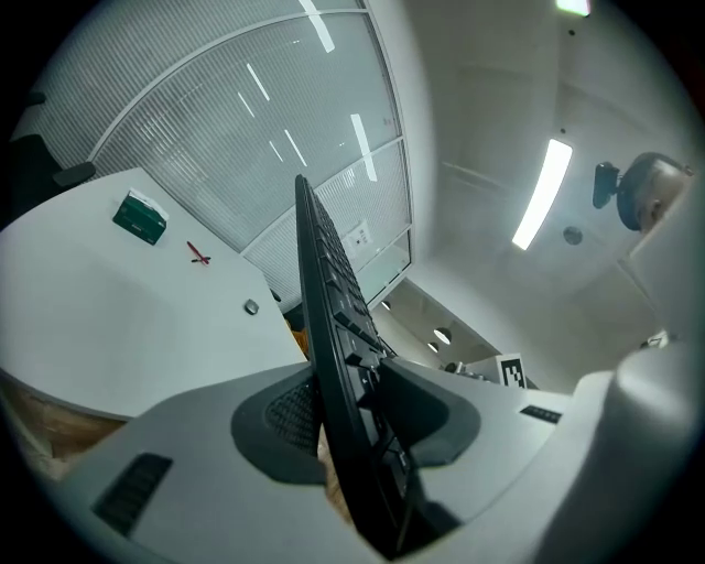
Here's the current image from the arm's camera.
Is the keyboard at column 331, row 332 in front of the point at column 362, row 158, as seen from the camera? Yes.
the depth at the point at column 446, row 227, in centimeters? Around 237.3 cm.
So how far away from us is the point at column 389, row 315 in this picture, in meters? Depth: 5.307 m.
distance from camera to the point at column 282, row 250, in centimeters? I'd say 117.7 cm.
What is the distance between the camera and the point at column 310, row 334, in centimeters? Its depth is about 10.1 cm.
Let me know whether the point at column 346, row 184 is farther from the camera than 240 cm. No.
